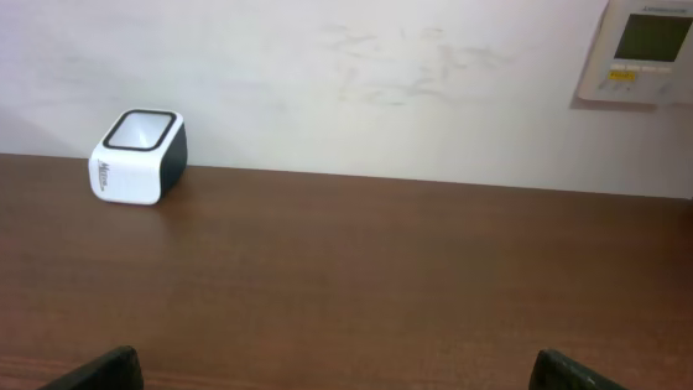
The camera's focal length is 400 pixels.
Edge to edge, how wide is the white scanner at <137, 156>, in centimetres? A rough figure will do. 12 cm
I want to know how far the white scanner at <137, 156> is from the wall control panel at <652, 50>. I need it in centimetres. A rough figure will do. 68 cm
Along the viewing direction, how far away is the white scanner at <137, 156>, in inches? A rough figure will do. 19 in
